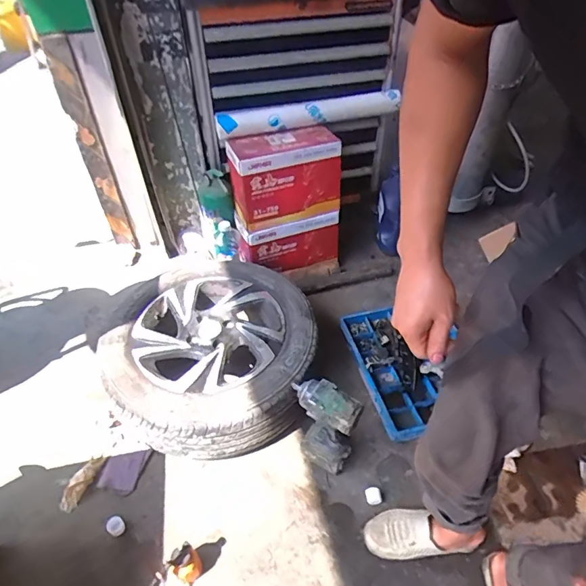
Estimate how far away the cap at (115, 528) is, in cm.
107.3
